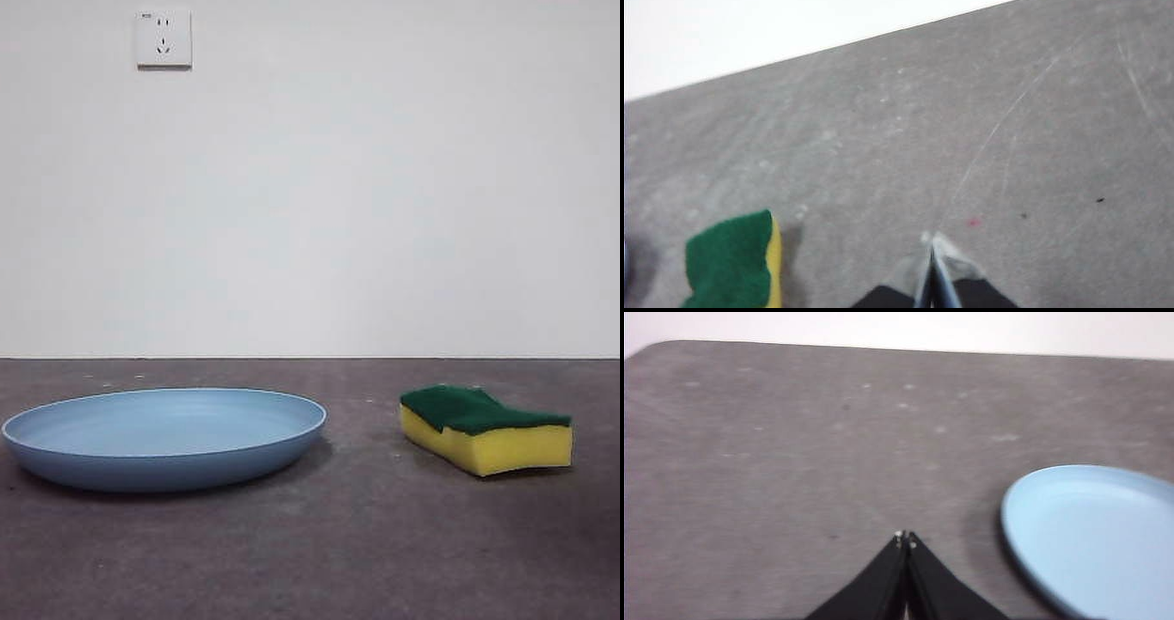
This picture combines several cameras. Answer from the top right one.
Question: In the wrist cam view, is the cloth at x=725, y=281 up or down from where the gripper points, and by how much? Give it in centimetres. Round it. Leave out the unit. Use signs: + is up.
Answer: -10

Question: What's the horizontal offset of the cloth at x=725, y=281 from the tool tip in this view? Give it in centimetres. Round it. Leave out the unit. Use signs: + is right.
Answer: -13

